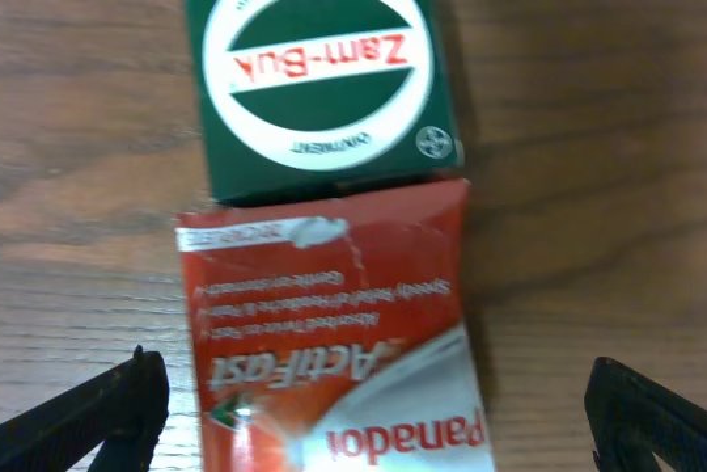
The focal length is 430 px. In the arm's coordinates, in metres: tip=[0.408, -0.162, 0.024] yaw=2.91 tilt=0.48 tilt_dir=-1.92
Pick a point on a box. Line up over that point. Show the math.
Box: pixel (325, 110)
Spot straight below the gripper: (374, 385)
Error right in the picture: about -0.013 m
Error up in the picture: about 0.065 m
Picture right, in the arm's axes = (cos(yaw), sin(yaw)) = (cos(2.91), sin(2.91)) = (-0.973, 0.230)
Picture up, in the arm's axes = (-sin(yaw), cos(yaw)) = (-0.230, -0.973)
Move = error right * picture right + error up * picture up = -0.013 * (-0.973, 0.230) + 0.065 * (-0.230, -0.973) = (-0.002, -0.066) m
Goal = tip + move = (0.408, -0.162) + (-0.002, -0.066) = (0.406, -0.228) m
Distance to move = sqrt((-0.002)^2 + (-0.066)^2) = 0.066 m
Lined up before moving (within 0.02 m)? 0.066 >= 0.02, so no
